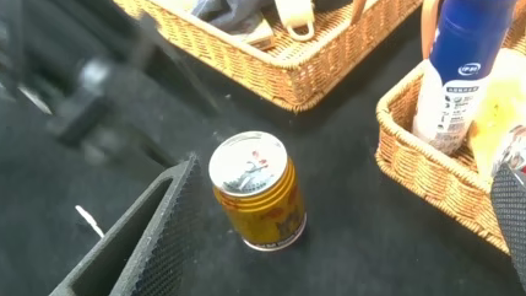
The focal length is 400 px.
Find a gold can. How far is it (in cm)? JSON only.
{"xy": [255, 190], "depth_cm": 28.6}
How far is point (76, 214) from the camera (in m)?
0.401
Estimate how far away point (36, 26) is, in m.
0.197
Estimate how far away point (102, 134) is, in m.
0.230
